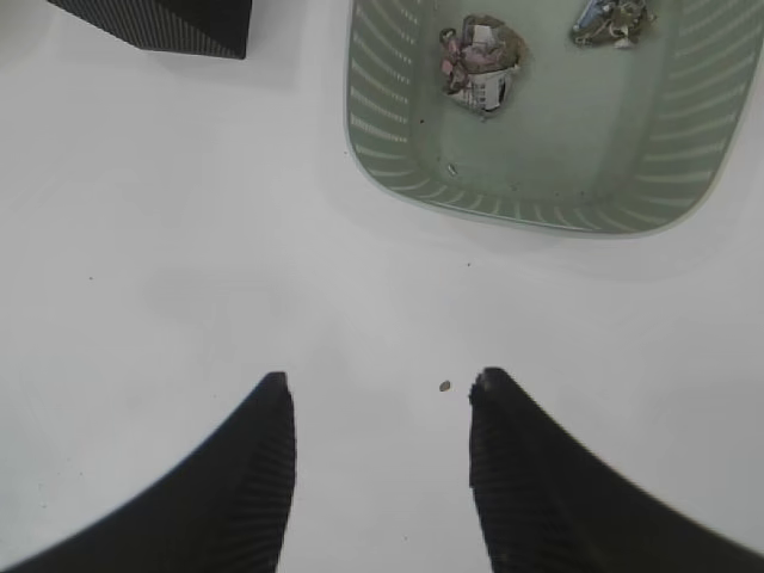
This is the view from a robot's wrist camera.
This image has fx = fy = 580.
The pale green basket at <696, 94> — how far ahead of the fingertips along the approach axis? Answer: Around 164 millimeters forward.
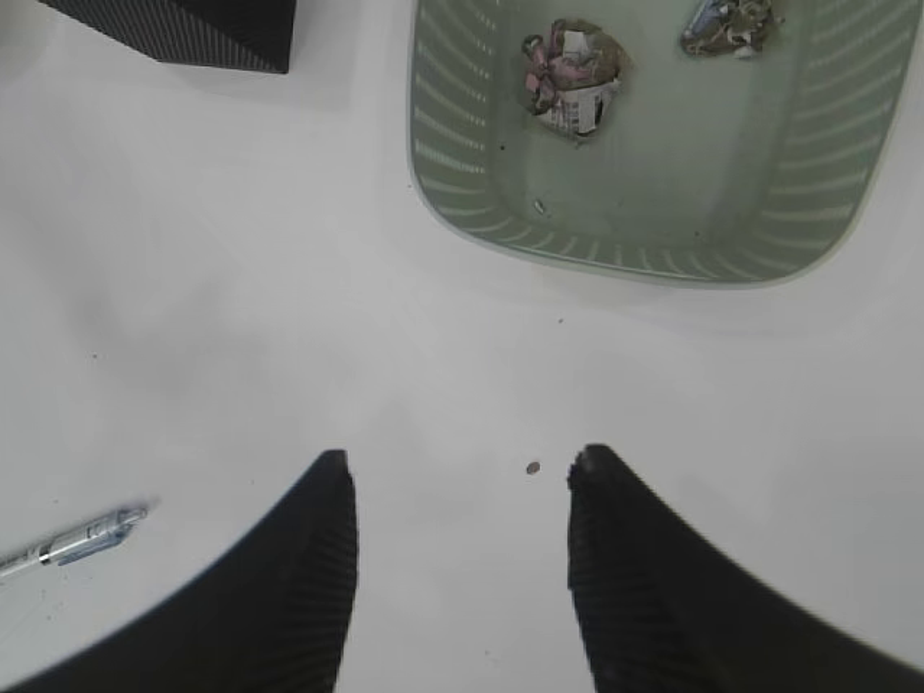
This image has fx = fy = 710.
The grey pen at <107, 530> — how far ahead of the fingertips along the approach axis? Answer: Around 195 millimeters forward.
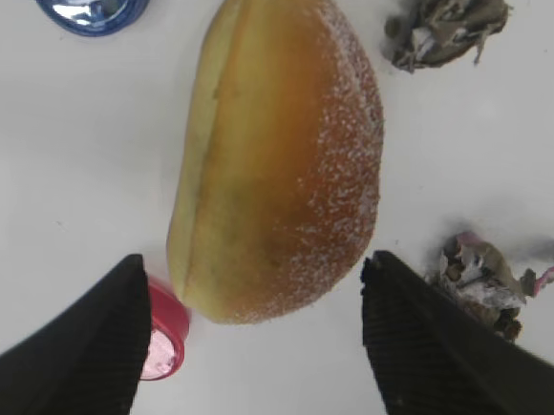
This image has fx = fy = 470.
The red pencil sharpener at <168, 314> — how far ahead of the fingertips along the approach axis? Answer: Around 57 millimeters forward.
